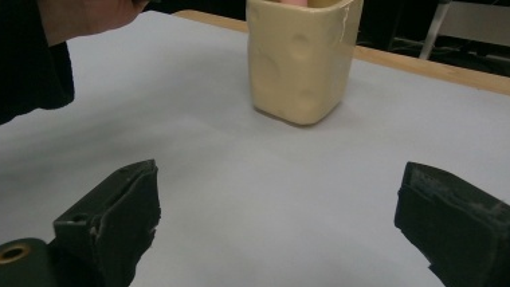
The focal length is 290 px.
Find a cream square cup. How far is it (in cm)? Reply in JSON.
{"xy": [302, 36], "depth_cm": 22.9}
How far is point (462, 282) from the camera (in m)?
0.07
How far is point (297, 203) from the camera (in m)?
0.22
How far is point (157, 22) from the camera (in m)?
0.55
